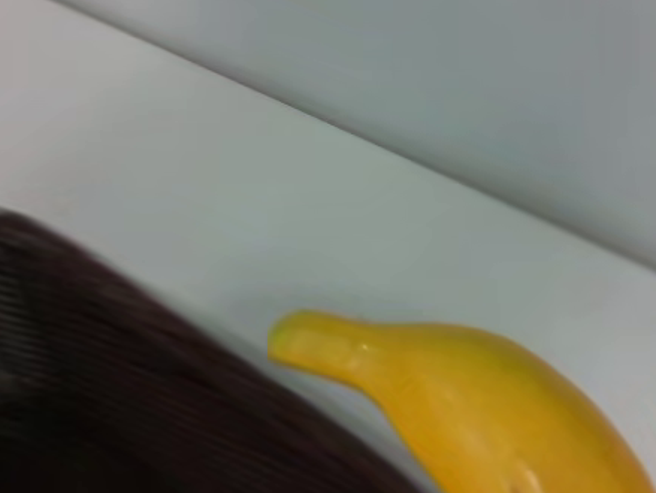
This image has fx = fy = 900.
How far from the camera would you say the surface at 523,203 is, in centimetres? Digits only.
48.4

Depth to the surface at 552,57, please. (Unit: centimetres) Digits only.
38.7

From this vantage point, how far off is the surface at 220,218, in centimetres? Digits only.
48.9

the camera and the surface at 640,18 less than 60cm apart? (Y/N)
Y

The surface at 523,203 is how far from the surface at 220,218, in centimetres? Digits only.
16.4

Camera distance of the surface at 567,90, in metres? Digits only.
0.397

